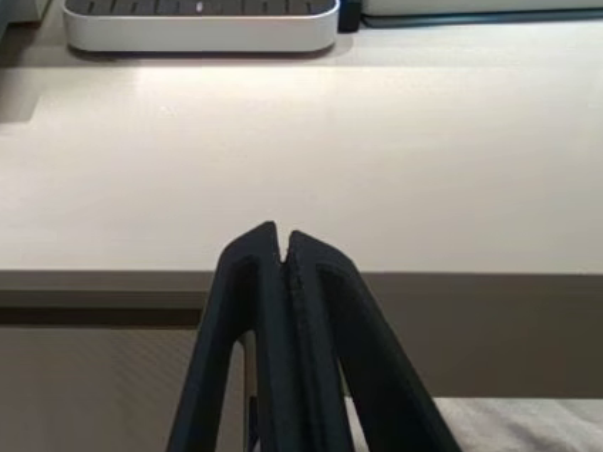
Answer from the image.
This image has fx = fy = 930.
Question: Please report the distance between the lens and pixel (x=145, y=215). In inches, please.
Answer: I'd say 19.4 inches.

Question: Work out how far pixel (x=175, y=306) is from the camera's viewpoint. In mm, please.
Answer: Estimated at 477 millimeters.

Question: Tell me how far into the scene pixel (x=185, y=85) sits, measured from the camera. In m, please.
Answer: The depth is 0.605 meters.

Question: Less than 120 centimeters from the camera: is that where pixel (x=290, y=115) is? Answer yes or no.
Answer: yes

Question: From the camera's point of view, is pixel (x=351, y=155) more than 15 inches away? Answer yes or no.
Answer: yes

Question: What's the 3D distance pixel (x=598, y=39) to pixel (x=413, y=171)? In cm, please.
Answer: roughly 21.7 centimeters

